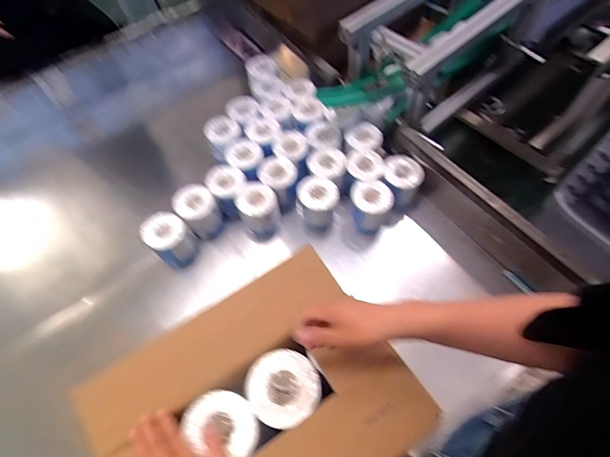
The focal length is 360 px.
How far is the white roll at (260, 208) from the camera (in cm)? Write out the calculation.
Opposite edges: (249, 182), (270, 238)
Physical size ≈ 15.8 cm
Apparent size = √((270 − 249)² + (238 − 182)²) = 60 px
Depth = focal length × physical size / apparent size = 360 × 15.8 / 60 = 94.8 cm
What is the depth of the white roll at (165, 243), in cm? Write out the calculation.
Opposite edges: (147, 217), (194, 259)
Physical size ≈ 16.1 cm
Apparent size = √((194 − 147)² + (259 − 217)²) = 63 px
Depth = focal length × physical size / apparent size = 360 × 16.1 / 63 = 92.0 cm
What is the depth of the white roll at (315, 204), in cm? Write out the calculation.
Opposite edges: (317, 176), (317, 234)
Physical size ≈ 15.4 cm
Apparent size = 234 − 176 = 58 px
Depth = focal length × physical size / apparent size = 360 × 15.4 / 58 = 95.6 cm
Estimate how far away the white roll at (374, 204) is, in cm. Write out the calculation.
Opposite edges: (371, 180), (371, 235)
Physical size ≈ 14.4 cm
Apparent size = 235 − 180 = 55 px
Depth = focal length × physical size / apparent size = 360 × 14.4 / 55 = 94.3 cm
